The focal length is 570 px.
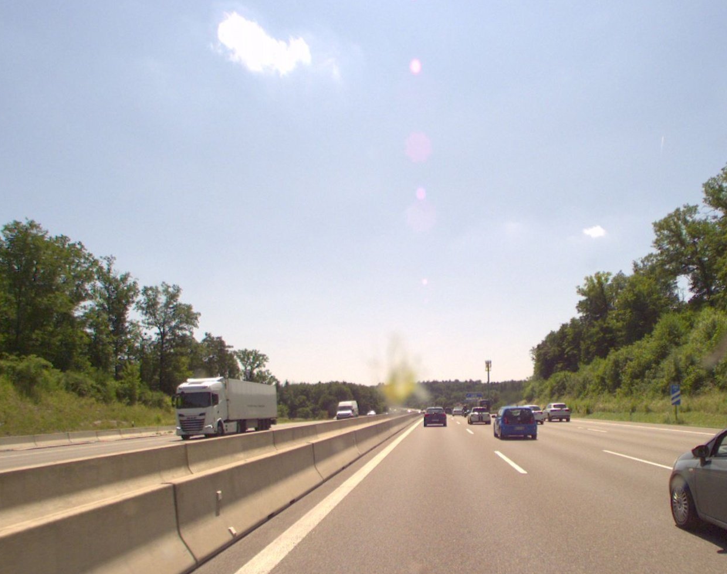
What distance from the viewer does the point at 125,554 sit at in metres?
4.48

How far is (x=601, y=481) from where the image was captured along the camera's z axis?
10.1 m

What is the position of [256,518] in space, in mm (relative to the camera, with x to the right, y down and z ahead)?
(-1368, 2936, 7133)

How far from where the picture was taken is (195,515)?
18.9 feet

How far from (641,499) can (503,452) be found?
9.20 meters

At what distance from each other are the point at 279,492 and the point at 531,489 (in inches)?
173

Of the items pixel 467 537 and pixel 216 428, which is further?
pixel 216 428

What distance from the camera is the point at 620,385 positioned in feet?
205

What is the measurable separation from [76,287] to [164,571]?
85.2m

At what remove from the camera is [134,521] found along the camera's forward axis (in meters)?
4.68

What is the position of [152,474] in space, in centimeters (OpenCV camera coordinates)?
(-360, 320, 985)

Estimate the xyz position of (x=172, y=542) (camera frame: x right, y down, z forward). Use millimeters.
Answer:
(-1761, 2343, 5180)

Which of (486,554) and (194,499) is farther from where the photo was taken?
(194,499)

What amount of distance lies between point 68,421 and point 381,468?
1756 inches

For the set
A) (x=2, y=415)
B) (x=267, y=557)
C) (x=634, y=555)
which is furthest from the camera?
(x=2, y=415)

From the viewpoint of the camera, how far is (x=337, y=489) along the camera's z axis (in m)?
10.2

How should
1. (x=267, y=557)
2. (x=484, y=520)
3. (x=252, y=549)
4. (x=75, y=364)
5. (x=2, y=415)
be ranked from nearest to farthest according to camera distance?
(x=267, y=557) → (x=252, y=549) → (x=484, y=520) → (x=2, y=415) → (x=75, y=364)

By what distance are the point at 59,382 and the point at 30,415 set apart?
9.37 m

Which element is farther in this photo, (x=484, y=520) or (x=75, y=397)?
(x=75, y=397)

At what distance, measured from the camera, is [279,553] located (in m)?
5.69

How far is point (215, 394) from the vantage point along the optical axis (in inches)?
1602

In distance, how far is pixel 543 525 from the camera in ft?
21.3

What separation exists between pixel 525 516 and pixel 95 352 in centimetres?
8205
